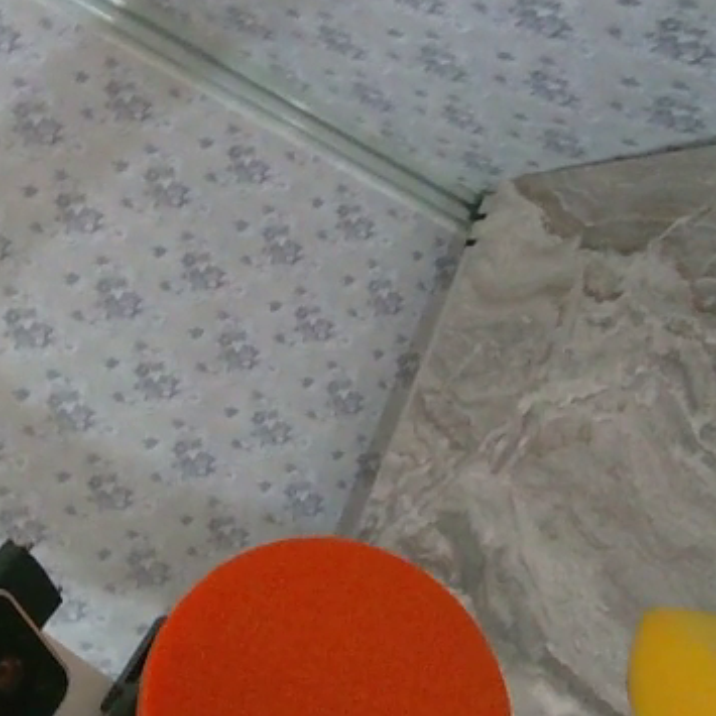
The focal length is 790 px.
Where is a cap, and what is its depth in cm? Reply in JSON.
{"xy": [323, 686], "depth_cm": 10.5}
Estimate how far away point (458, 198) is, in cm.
85.0
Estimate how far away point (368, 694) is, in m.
0.104
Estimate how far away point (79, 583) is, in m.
0.755
